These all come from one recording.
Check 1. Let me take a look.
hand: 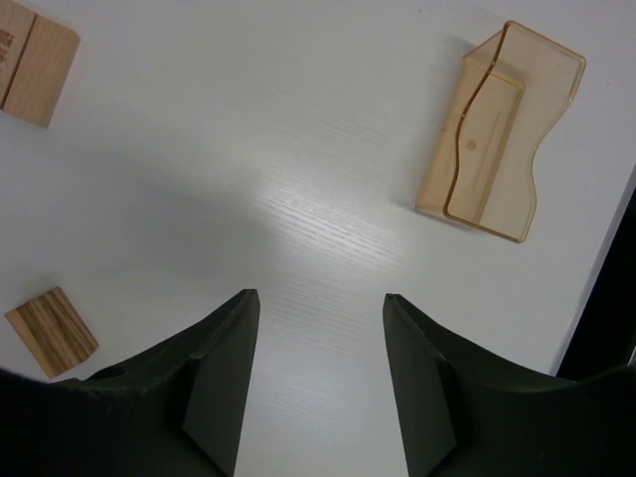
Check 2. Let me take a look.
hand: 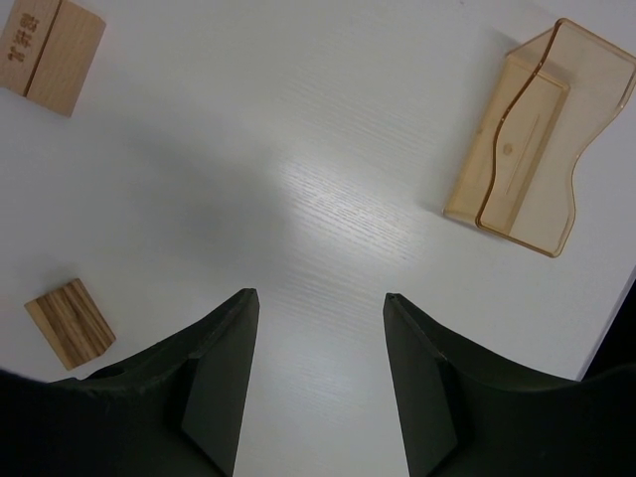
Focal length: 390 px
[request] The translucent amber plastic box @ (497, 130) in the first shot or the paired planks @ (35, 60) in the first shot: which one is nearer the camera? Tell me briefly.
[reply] It looks like the paired planks is nearer.
